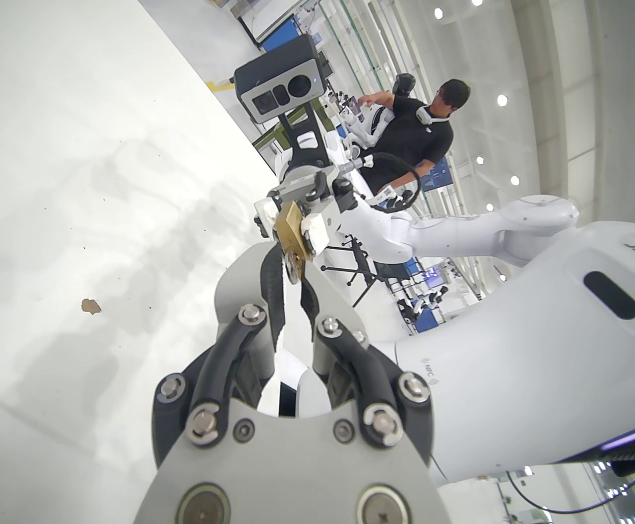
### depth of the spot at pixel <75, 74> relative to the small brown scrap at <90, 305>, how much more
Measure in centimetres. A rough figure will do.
6

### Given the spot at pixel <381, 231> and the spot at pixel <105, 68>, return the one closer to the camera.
spot at pixel <105, 68>

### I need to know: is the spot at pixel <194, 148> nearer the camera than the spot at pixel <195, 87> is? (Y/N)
Y

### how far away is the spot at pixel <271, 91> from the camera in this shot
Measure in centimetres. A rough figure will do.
18

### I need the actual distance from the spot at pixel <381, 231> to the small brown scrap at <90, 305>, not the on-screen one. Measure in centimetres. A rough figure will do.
48

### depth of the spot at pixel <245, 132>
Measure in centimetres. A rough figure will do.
246

